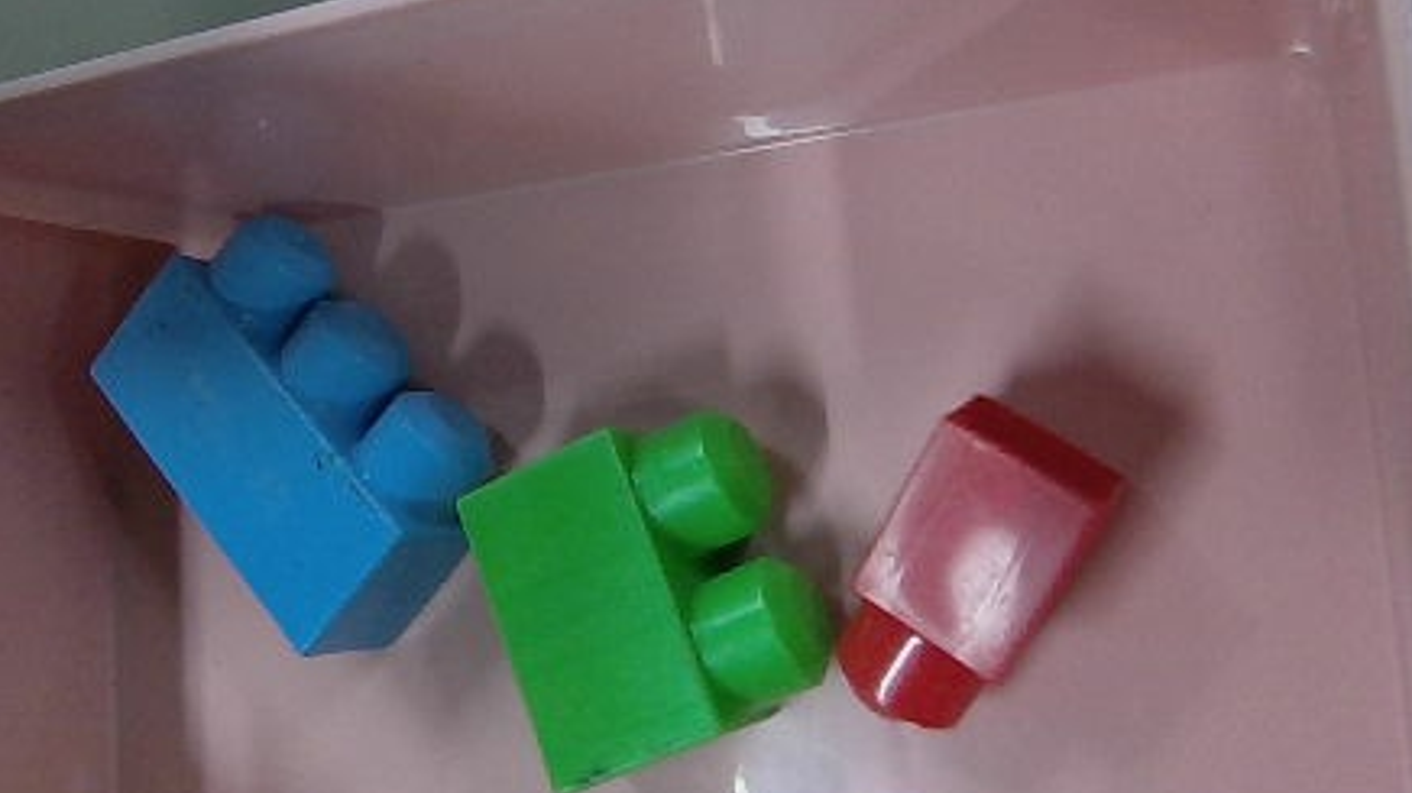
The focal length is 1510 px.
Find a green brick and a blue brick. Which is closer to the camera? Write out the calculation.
Green brick: pixel (655, 645), depth: about 28.9 cm
Blue brick: pixel (260, 386), depth: about 34.1 cm
Compare the depths: 28.9 < 34.1
Answer: green brick
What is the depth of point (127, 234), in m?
0.394
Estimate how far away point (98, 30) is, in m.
0.423
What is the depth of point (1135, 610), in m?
0.283
